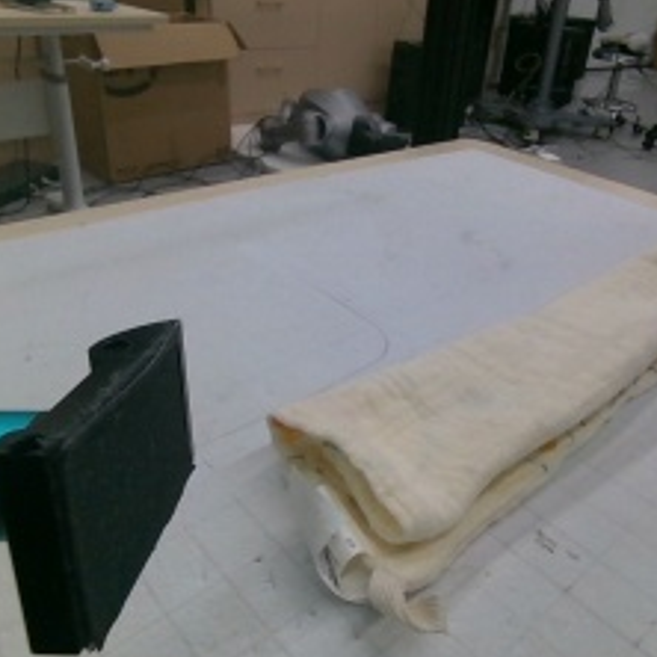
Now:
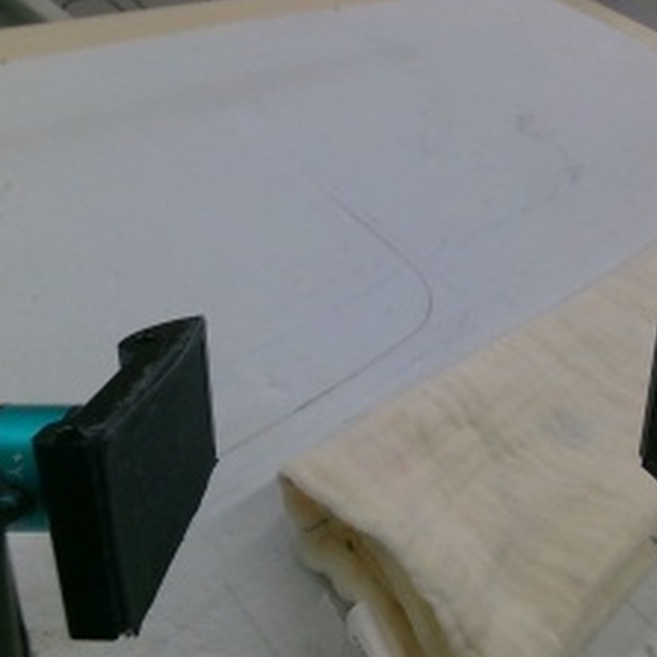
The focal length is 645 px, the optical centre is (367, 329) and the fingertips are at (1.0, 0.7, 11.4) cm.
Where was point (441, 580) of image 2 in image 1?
[378, 472]
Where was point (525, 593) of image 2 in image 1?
[437, 483]
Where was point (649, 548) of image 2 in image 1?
[538, 470]
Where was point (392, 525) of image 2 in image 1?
[346, 442]
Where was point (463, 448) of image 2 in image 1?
[398, 411]
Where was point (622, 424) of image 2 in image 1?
[515, 393]
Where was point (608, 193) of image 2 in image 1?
[532, 275]
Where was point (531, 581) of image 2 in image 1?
[441, 477]
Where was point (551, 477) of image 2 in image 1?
[461, 424]
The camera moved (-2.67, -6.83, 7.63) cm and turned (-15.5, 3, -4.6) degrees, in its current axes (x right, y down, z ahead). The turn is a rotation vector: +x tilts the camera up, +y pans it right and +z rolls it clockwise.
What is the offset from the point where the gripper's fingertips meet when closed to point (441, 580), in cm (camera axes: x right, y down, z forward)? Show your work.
In image 1: (378, 472)
Lens distortion: small
Corrected for the turn = (378, 472) rotated by (15.5, -3, 4.6) degrees = (340, 294)
Parallax in y = 294 - 580 = -286 px
Pixels from centre = 294 - 329 = -35 px
Depth = (focal length * move down - pixels from centre * move ahead) / parallax = (645 * (-6.83) - (-35) * 7.63) / (-286) = (-4405.35 - (-267.05)) / (-286) = -4138.3 / (-286) = 14.5 cm
Right of the camera = (x - centre x) * depth / focal length = (441 - 367) * 14.5 / 645 = 1.7 cm
Down from the camera = (y - centre y) * depth / focal length = (580 - 329) * 14.5 / 645 = 5.6 cm
From the fingertips = (right, down, depth) - fingertips = (1.7, 5.6, 14.5) - (1.0, 0.7, 11.4) = (0.7, 4.9, 3.1) cm
Is that point where the fingertips would close? no
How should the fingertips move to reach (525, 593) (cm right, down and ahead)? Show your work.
In image 1: (437, 483)
Lens distortion: small
Corrected for the turn = (437, 483) rotated by (15.5, -3, 4.6) degrees = (396, 309)
Parallax in y = 309 - 593 = -284 px
Pixels from centre = 309 - 329 = -20 px
Depth = (focal length * move down - pixels from centre * move ahead) / parallax = (645 * (-6.83) - (-20) * 7.63) / (-284) = (-4405.35 - (-152.6)) / (-284) = -4252.75 / (-284) = 15.0 cm
Right of the camera = (x - centre x) * depth / focal length = (525 - 367) * 15.0 / 645 = 3.7 cm
Down from the camera = (y - centre y) * depth / focal length = (593 - 329) * 15.0 / 645 = 6.1 cm
From the fingertips = (right, down, depth) - fingertips = (3.7, 6.1, 15.0) - (1.0, 0.7, 11.4) = (2.7, 5.4, 3.6) cm
Is that point where the fingertips would close? no
